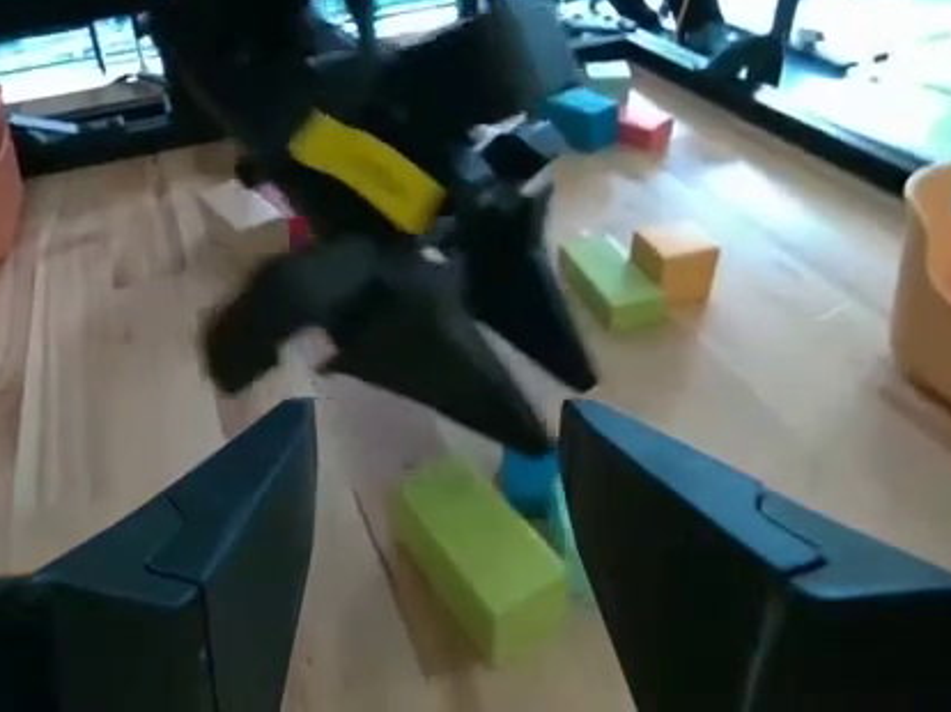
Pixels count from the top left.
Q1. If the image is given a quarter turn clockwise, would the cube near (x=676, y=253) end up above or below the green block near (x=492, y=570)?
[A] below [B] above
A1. A

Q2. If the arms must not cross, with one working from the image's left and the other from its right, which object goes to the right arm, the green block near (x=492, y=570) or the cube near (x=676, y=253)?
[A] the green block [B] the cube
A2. B

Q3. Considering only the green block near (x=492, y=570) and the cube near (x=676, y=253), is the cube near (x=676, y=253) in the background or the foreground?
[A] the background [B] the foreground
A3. A

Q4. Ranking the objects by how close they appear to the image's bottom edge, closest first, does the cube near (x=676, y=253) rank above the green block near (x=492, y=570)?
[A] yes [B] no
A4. B

